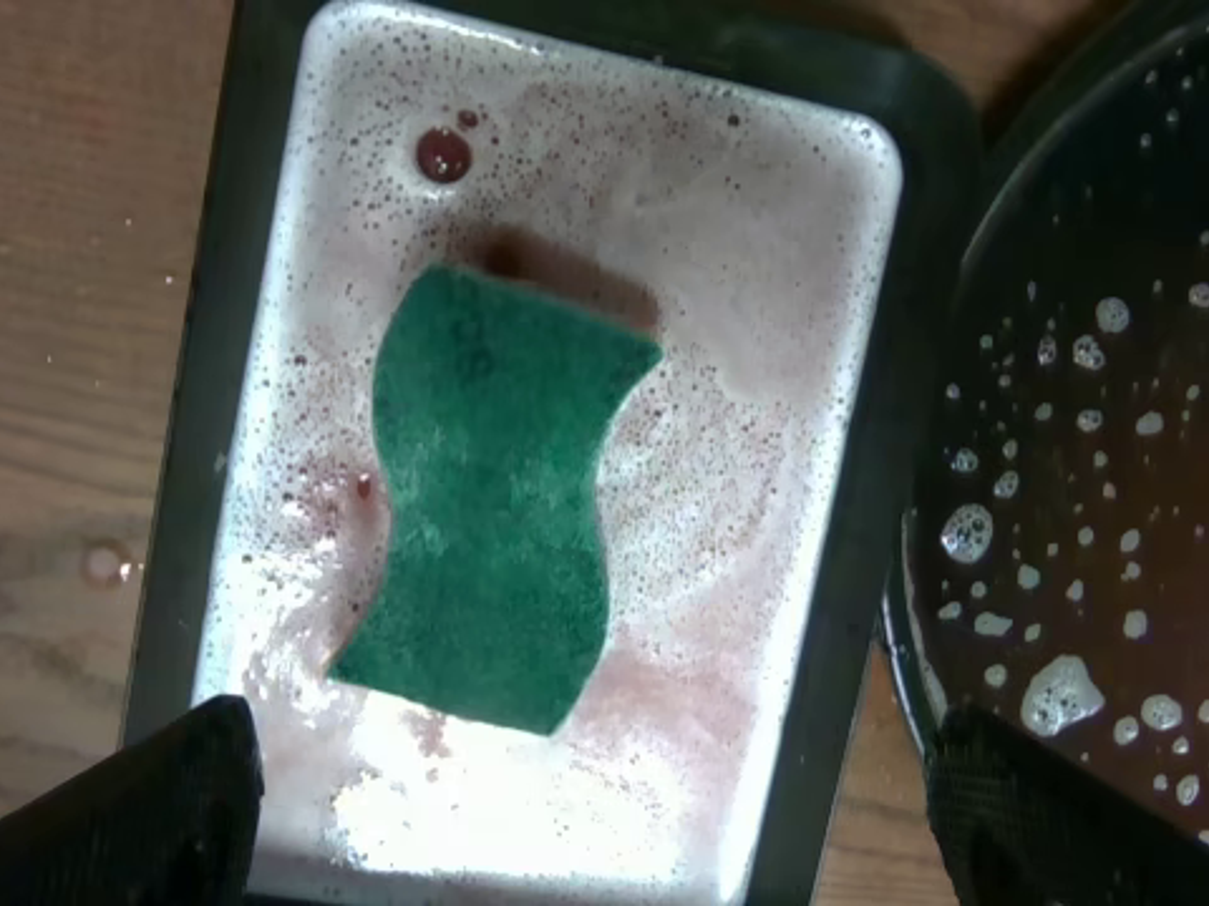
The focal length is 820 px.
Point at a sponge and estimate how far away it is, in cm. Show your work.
Location: (507, 373)
Edge pixels: (449, 713), (530, 291)
Apparent size = √((530 − 449)² + (713 − 291)²) = 430 px
Physical size ≈ 11.4 cm
Depth = focal length × physical size ÷ apparent size = 820 × 11.4 ÷ 430 = 21.7 cm
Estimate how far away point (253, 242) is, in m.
0.221
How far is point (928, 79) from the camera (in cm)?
23.3
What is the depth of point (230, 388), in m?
0.225
